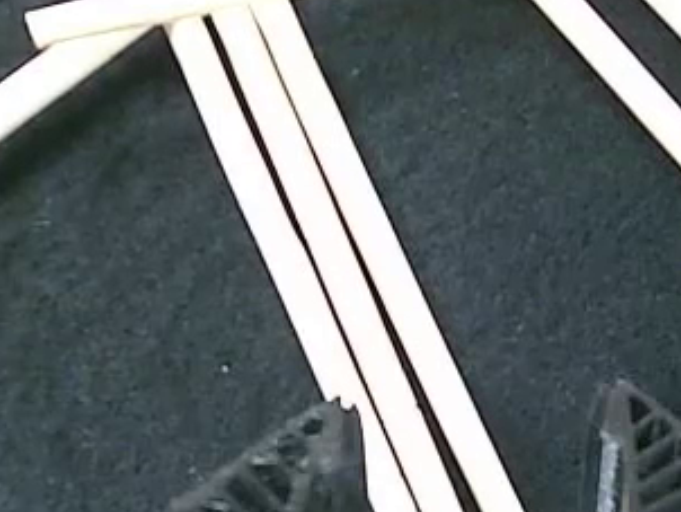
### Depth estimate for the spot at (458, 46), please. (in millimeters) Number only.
162

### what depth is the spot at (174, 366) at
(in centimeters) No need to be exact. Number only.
16

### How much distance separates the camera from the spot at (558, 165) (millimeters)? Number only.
162

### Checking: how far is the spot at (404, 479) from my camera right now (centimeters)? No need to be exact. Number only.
16

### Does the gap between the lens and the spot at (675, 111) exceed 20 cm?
no

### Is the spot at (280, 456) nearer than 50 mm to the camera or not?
no

